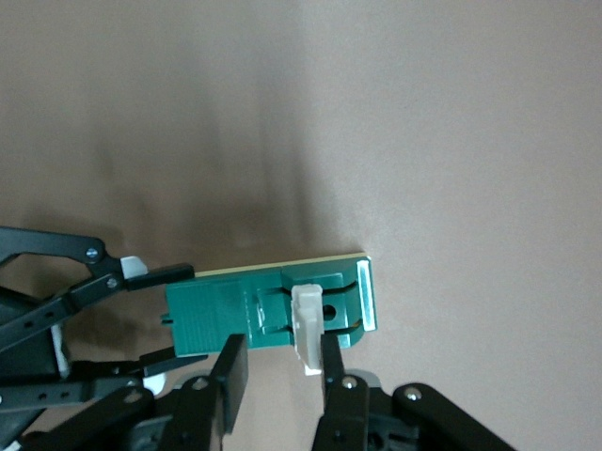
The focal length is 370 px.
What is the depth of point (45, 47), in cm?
22.3
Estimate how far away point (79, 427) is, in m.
0.097
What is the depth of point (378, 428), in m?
0.105
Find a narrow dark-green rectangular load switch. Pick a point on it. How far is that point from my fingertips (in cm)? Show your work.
Where the fingertips would meet: pixel (279, 359), depth ≈ 16.4 cm
Narrow dark-green rectangular load switch: pixel (218, 304), depth ≈ 20.6 cm
Ahead = object depth - fingertip depth = 20.6 - 16.4 = 4.2 cm
Right of the fingertips ≈ -3.7 cm
Down from the fingertips ≈ -1.6 cm
Distance = sqrt(ahead^2 + right^2 + down^2) = sqrt(4.2^2 + (-3.7)^2 + (-1.6)^2) = 5.8 cm
